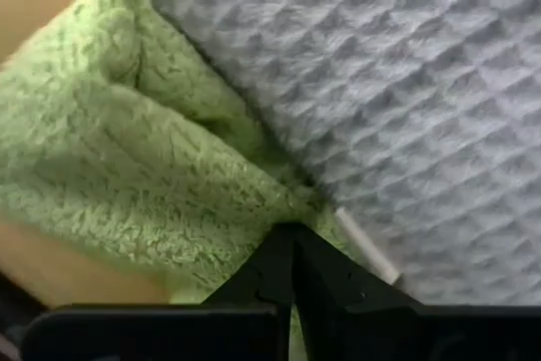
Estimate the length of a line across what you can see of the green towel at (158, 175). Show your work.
Real size ≈ 6.7 cm
Edges: (82, 246), (242, 98)
Size in the image = √((242 − 82)² + (246 − 98)²) = 218 px
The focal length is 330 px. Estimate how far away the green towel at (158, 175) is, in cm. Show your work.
Distance from the camera = focal length × real size ÷ size in the image = 330 × 6.7 ÷ 218 = 10.1 cm
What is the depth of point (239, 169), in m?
0.10
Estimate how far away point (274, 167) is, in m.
0.11
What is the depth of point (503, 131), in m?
0.09
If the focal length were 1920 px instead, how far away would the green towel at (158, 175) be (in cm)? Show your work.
Distance from the camera = focal length × real size ÷ size in the image = 1920 × 6.7 ÷ 218 = 59.0 cm
